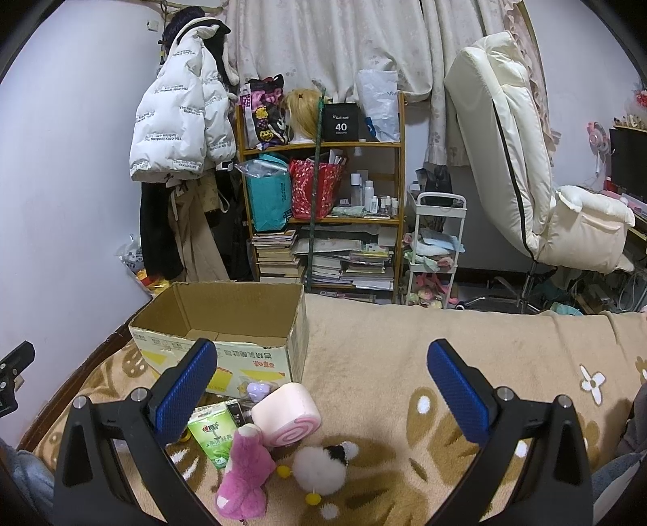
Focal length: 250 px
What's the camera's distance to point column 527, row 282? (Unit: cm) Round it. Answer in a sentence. Point column 527, row 282 appears at a camera distance of 86 centimetres.
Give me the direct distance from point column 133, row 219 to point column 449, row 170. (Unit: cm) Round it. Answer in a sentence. The distance separating point column 133, row 219 and point column 449, row 170 is roughly 162 centimetres.
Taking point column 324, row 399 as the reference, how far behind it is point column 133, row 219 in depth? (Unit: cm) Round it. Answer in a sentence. The offset in depth of point column 133, row 219 relative to point column 324, row 399 is 67 centimetres.
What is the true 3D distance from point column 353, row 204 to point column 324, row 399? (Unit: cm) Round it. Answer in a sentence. Point column 324, row 399 lies at a distance from point column 353, row 204 of about 93 centimetres.
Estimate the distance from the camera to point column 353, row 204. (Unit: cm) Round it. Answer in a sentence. Looking through the camera, point column 353, row 204 is about 110 centimetres away.
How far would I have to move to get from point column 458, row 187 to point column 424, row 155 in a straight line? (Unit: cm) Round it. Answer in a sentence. The direct distance between point column 458, row 187 and point column 424, row 155 works out to 24 centimetres.
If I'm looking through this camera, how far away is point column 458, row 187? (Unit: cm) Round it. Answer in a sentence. The range from the camera to point column 458, row 187 is 109 centimetres.
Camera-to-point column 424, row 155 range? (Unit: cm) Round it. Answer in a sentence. Along the camera's viewing axis, point column 424, row 155 is 108 centimetres out.
